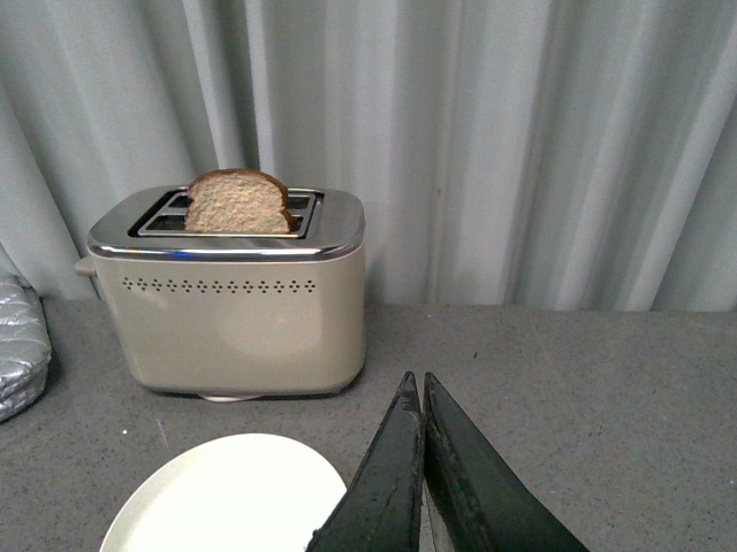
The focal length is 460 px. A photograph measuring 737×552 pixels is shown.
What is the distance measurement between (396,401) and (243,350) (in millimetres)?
374

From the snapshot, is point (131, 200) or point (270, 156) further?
point (270, 156)

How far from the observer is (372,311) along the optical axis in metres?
0.633

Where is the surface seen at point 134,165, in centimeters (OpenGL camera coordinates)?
(-27.8, 13.8, -53.9)

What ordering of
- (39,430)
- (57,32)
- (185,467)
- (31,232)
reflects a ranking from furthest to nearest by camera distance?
(31,232)
(57,32)
(39,430)
(185,467)

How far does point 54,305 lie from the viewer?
2.085 feet

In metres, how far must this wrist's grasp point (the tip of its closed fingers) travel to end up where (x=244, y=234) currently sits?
0.332

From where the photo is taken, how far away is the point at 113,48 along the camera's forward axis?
1.546 feet

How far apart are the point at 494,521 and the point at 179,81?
1.908ft

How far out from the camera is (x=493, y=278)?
2.071 feet

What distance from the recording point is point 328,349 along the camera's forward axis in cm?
44.5

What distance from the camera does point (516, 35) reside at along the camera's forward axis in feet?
1.550

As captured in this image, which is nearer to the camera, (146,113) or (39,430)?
(39,430)

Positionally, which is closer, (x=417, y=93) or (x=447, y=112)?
(x=417, y=93)

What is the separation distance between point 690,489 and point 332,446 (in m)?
0.319

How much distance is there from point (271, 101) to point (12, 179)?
1.091 ft

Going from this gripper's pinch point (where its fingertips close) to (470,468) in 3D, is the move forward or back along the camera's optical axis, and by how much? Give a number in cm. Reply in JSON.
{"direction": "back", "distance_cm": 3.0}

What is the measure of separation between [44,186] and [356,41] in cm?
42.8

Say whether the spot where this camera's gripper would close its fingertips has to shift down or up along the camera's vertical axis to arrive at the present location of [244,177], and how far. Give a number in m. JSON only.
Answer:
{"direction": "up", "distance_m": 0.117}

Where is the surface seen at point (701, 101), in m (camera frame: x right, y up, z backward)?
(0.373, 0.202, -0.509)

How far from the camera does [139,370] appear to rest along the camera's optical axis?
0.461 metres

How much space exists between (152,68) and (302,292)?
1.033ft

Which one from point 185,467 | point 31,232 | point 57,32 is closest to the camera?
point 185,467

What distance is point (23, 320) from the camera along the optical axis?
54.1 cm

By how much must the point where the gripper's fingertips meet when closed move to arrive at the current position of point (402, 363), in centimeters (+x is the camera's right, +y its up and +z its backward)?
(3.1, -7.4, -43.8)

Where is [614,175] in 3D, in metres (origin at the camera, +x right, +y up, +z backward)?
(0.294, 0.128, -0.547)

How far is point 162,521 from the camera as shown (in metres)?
0.364
